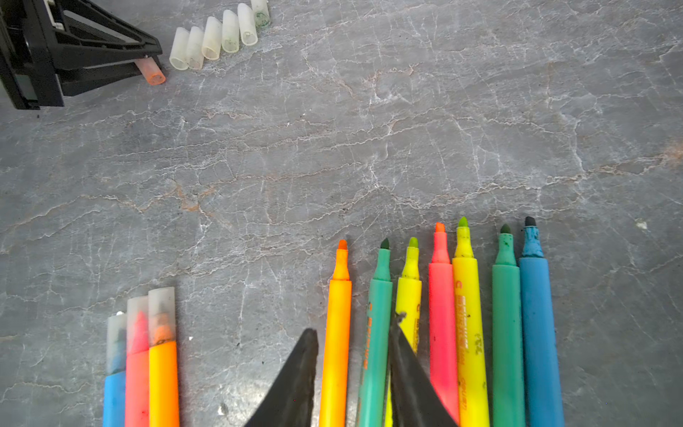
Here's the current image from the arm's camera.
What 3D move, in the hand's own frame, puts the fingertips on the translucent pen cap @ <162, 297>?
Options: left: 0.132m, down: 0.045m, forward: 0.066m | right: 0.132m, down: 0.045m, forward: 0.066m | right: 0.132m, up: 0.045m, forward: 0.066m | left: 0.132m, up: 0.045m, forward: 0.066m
left: 0.132m, down: 0.045m, forward: 0.066m

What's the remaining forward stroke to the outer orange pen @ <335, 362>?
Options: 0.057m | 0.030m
0.030m

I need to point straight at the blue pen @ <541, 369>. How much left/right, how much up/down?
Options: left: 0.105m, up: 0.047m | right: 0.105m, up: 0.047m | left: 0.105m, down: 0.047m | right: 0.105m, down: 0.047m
right: 0.105m, down: 0.047m

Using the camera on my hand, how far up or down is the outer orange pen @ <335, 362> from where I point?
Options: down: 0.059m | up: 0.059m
down: 0.059m

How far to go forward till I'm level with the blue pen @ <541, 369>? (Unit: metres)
0.017m.

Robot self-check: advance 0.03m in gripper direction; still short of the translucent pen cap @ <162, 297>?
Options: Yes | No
Yes

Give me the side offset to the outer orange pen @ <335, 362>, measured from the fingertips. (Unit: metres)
Left: 0.008m.

